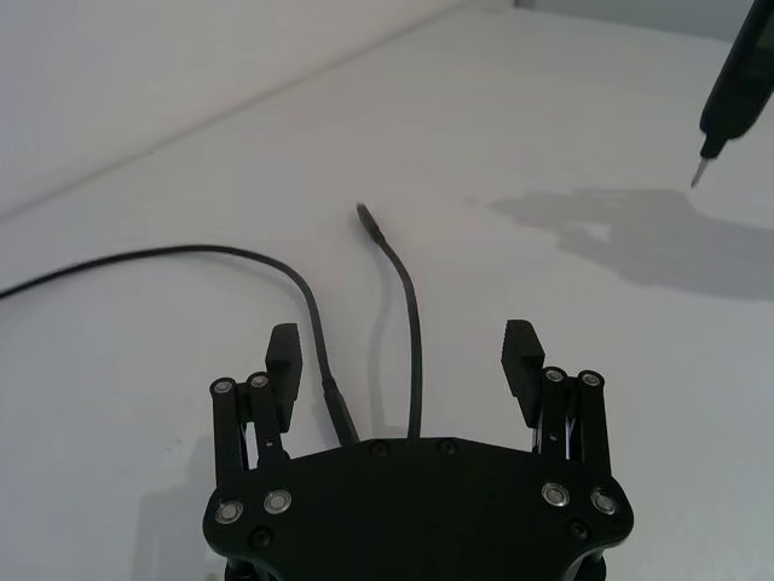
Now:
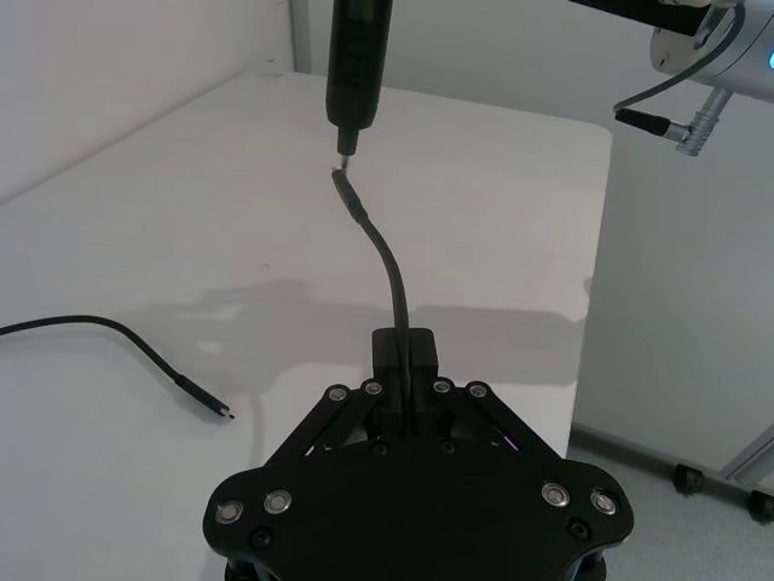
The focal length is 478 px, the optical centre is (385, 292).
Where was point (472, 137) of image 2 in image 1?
hidden
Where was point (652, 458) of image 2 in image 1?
out of view
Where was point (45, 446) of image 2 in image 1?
[247, 338]
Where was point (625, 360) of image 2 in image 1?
out of view
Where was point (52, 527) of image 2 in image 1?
hidden
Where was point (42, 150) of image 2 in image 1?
[270, 71]
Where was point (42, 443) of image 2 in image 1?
[245, 335]
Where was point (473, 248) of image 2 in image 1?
[735, 209]
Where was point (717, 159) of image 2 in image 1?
out of view
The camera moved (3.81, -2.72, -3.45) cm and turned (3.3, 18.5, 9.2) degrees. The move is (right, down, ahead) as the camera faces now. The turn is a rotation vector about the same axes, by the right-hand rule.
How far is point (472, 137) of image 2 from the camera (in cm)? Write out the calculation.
Match in image 1: hidden, so can't triangulate
Depth by eye ≈ 59.6 cm
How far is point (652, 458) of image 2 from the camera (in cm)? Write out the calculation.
Match in image 1: out of view, so can't triangulate
Depth by eye ≈ 109.0 cm
